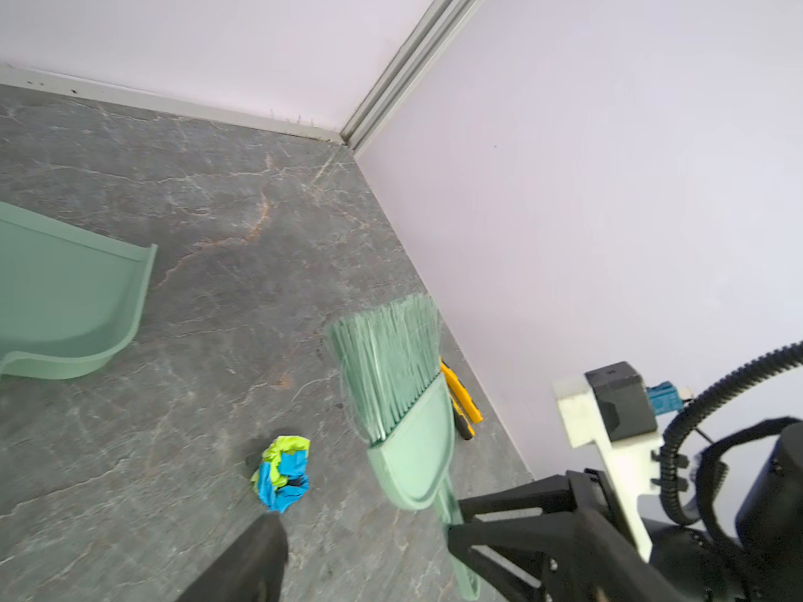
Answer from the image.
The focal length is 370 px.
If the end effector travels 300mm straight along where it's pointed, does it stop short of the dustpan at <16, 294>?
No
You're trying to reach the dustpan at <16, 294>. Move left or right?
Left
